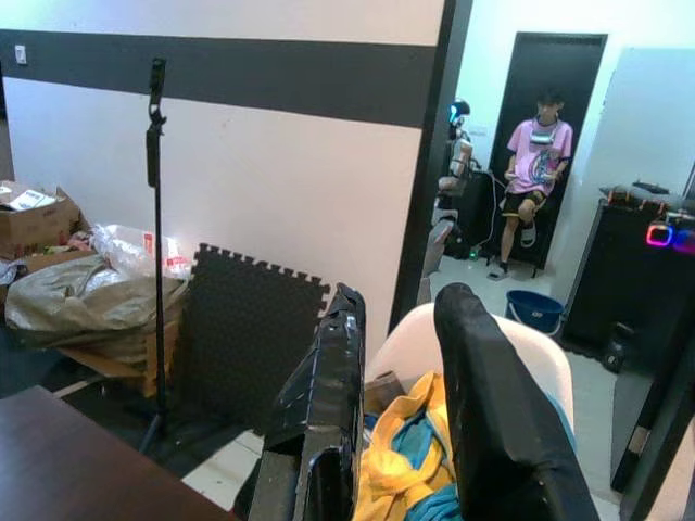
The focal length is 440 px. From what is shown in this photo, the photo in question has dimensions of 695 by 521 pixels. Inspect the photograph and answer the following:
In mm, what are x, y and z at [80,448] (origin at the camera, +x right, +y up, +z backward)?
(-263, -185, -425)

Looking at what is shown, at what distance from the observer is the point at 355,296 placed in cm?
10.1

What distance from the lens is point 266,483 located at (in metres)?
0.063

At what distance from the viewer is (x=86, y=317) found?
4.075 feet

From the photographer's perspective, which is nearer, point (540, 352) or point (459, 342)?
point (459, 342)

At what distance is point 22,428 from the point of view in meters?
0.430

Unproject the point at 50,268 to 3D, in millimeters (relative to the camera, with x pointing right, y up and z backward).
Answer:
(-931, -31, -1355)

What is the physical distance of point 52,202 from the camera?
1.582m

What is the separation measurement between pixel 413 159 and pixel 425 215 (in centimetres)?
20.7

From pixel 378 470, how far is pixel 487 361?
490mm

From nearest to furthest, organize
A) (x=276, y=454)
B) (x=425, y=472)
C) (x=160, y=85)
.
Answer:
(x=276, y=454) < (x=425, y=472) < (x=160, y=85)

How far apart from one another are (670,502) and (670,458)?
12.3 cm

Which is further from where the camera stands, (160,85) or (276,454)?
(160,85)

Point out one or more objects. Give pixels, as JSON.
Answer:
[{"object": "person", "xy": [532, 162]}]

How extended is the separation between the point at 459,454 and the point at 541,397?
16 mm

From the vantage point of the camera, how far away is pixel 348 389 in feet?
0.236

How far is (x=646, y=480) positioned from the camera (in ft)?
3.834

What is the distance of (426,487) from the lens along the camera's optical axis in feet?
1.652
